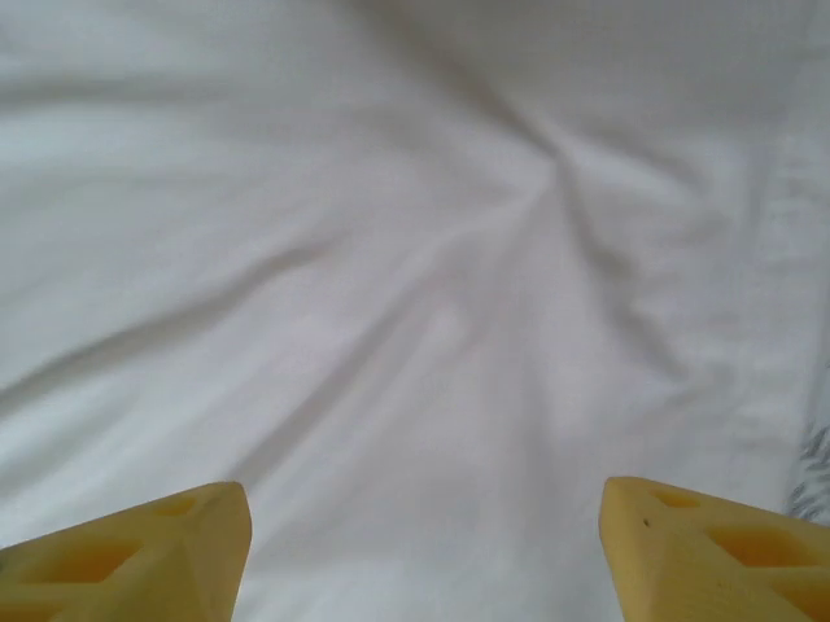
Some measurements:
How far in front of the end effector tip, along its axis, is the white fabric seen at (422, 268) (centimeters)? Tell me briefly.
Roughly 9.7cm ahead of the tips.

